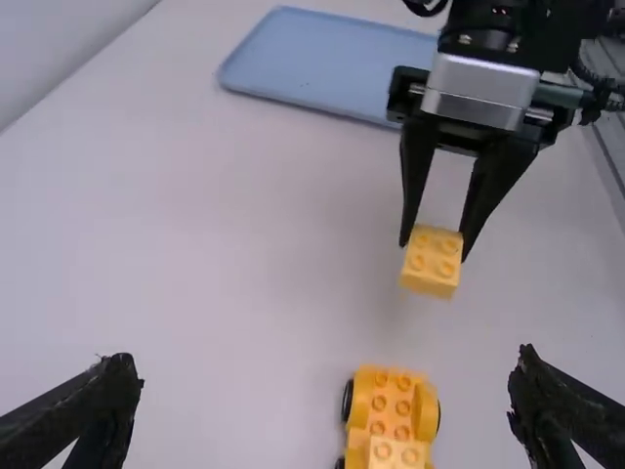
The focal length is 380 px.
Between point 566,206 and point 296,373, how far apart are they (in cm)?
35.2

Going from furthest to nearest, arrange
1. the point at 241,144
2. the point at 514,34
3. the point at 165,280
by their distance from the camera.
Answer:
the point at 241,144, the point at 165,280, the point at 514,34

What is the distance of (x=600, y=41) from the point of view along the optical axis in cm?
69.0

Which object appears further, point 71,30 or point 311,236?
point 71,30

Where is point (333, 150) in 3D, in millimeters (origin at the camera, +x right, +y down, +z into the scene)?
(14, -100, 436)

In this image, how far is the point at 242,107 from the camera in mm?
468

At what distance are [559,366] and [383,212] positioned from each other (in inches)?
7.85

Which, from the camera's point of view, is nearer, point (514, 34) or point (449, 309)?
point (514, 34)

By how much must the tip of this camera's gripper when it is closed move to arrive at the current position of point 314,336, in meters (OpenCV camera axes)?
(-0.005, 0.042, 0.200)

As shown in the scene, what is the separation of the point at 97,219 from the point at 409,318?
28.9 cm

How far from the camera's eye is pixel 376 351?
0.294m

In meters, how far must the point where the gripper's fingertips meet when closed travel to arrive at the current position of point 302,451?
0.183

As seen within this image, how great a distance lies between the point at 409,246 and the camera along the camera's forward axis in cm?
23.8

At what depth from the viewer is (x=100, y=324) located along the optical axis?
28.3 centimetres

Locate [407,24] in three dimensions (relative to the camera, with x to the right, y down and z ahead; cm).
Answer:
(15.4, -38.0, 67.4)

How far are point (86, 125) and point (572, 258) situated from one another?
0.532 meters

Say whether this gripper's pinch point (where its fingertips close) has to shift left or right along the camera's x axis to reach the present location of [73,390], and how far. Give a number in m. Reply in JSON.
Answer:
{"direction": "left", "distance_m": 0.048}

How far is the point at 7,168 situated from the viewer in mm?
368

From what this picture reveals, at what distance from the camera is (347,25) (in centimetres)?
64.2

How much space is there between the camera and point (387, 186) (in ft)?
1.343

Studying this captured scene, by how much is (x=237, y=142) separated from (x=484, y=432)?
1.182 ft

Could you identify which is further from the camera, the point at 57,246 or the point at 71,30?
the point at 71,30

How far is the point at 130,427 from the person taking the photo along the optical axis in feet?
0.302

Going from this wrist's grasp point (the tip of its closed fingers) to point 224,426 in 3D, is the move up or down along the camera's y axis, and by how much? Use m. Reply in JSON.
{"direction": "down", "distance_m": 0.090}

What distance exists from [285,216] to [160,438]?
0.678 feet

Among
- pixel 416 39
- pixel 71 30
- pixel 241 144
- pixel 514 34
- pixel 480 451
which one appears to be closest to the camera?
pixel 514 34

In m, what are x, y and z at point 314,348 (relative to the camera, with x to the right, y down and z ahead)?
(-0.005, 0.084, 0.290)
